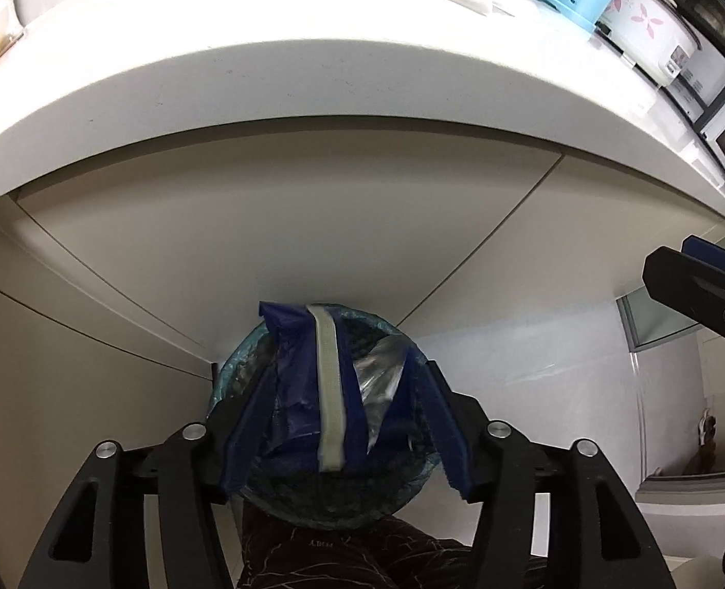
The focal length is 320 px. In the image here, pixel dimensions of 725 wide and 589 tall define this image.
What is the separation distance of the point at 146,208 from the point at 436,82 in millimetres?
181

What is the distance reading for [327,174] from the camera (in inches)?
7.09

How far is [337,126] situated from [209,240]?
0.135 metres

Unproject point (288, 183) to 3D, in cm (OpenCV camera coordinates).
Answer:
(-4.5, -6.8, 18.1)

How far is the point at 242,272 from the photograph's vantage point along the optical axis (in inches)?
11.13

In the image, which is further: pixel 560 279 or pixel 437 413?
pixel 560 279

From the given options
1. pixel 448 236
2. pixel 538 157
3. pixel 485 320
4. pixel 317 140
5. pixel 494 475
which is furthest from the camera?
pixel 485 320

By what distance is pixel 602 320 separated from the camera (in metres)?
1.091

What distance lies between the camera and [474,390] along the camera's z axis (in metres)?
0.905

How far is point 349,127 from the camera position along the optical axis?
14.4cm

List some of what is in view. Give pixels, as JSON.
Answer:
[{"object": "dark blue foil wrapper", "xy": [307, 395]}]

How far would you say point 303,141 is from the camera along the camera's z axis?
0.149 meters

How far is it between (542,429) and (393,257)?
975 mm

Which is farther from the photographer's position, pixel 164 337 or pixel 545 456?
pixel 164 337

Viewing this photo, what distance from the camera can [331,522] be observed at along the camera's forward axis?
29.6cm

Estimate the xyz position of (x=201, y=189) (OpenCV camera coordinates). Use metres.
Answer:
(-0.095, -0.063, 0.163)

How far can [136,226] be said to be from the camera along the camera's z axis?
0.572 feet

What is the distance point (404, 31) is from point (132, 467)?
0.170 m
